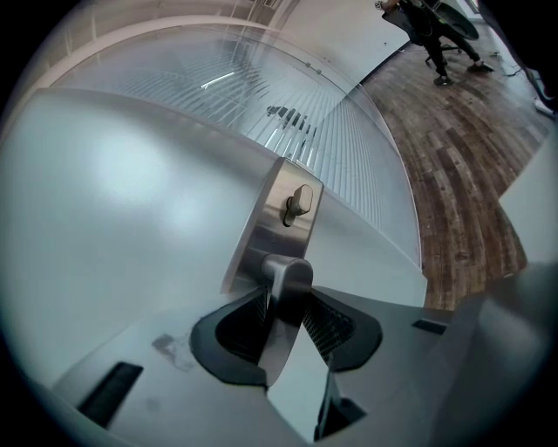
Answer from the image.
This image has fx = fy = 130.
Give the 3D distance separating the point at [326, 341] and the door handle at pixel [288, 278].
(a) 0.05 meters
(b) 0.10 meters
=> a
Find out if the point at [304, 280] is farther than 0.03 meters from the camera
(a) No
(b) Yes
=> b
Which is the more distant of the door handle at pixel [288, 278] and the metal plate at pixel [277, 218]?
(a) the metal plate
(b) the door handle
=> a
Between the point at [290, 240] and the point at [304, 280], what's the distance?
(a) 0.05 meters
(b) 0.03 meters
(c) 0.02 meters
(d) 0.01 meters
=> a
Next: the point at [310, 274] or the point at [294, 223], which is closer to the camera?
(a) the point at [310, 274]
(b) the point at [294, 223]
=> a
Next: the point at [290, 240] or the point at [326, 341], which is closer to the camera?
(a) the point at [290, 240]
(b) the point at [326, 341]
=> b
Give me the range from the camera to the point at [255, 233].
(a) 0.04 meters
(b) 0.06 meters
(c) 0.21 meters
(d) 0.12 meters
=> d
